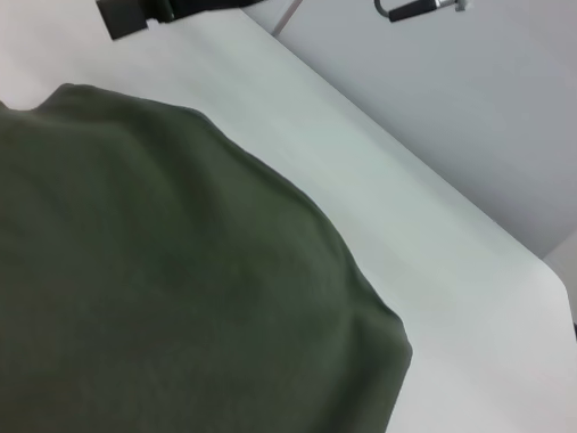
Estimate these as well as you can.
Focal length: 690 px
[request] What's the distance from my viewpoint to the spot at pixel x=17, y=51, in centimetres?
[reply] ~38.7 cm
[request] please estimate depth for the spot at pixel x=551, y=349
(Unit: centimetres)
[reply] ~55.8 cm
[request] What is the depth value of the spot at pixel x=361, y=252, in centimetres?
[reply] ~47.3 cm
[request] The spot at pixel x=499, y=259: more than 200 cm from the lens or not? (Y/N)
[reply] N
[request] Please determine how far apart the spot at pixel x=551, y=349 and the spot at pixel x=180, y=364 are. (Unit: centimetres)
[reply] ~40.2 cm
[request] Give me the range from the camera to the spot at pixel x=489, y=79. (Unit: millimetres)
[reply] ~692 mm
